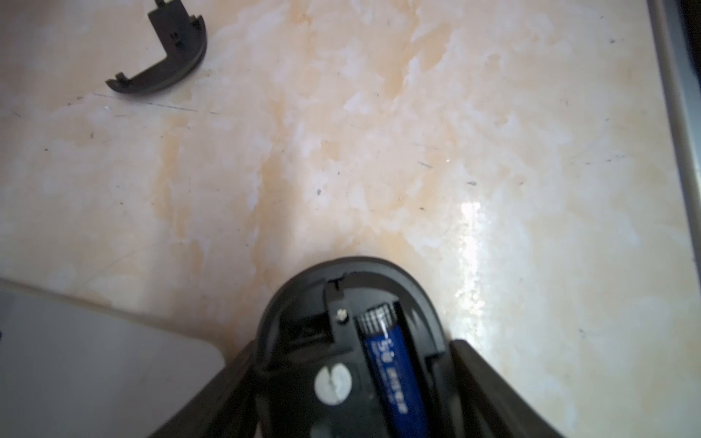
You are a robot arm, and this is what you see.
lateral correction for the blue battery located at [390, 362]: right
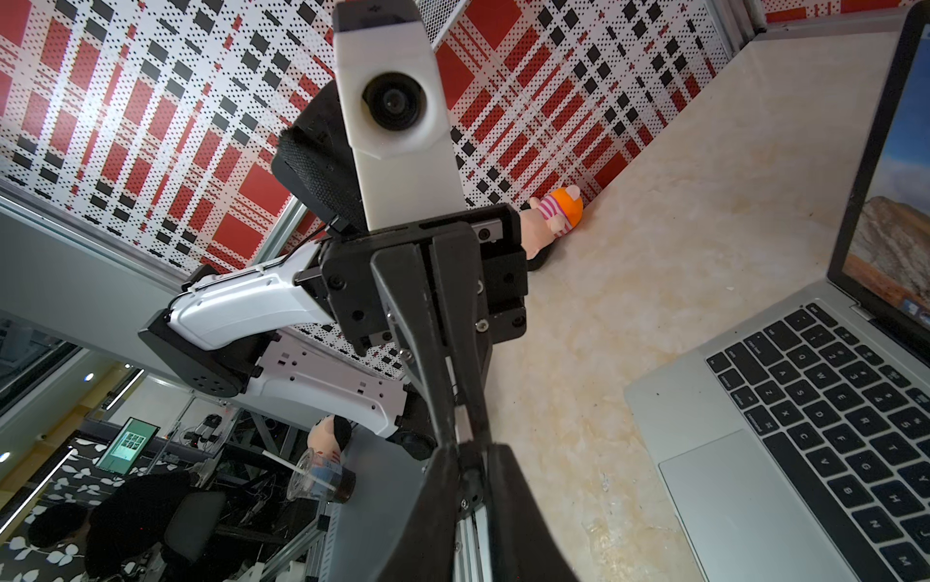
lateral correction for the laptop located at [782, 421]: right
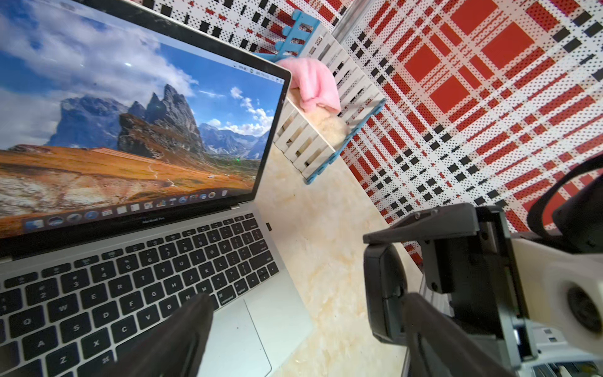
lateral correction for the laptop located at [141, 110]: left
